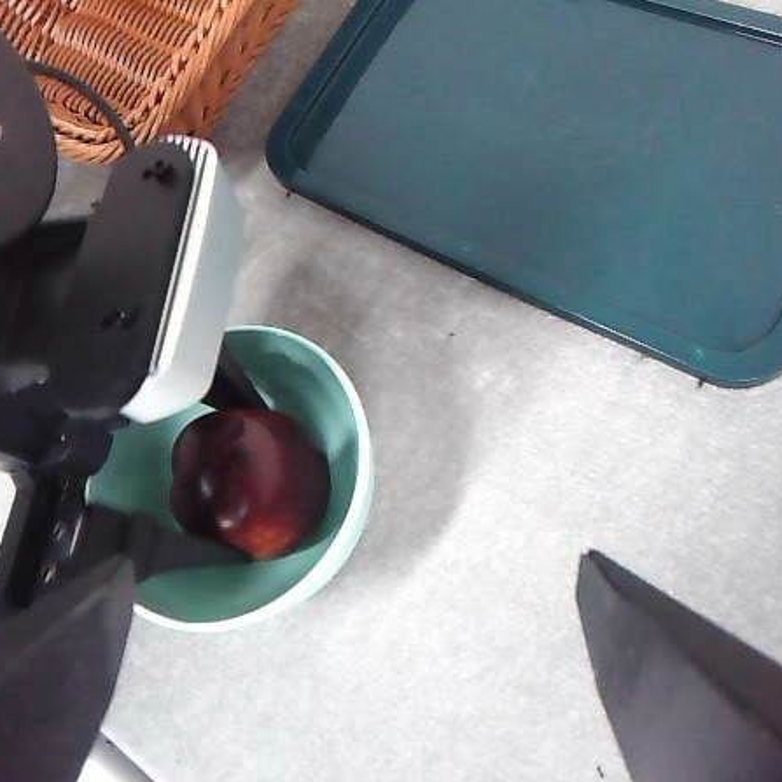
Laterally, the bowl located at (338,432) lies away from the gripper tips by 0.7 cm left.
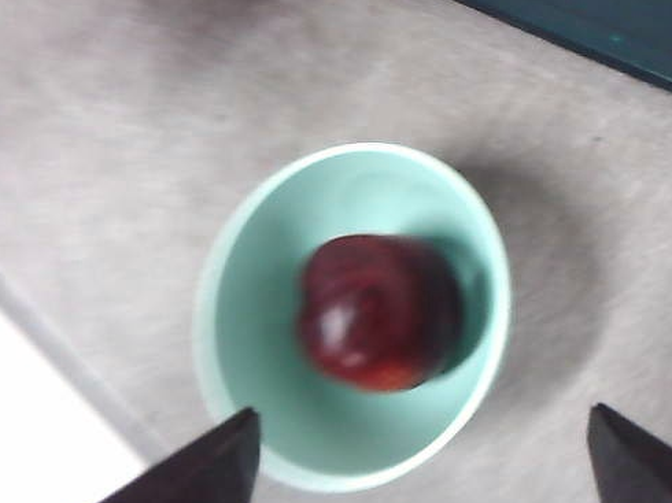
Laterally, the bowl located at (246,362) lies away from the gripper tips by 7.3 cm left.
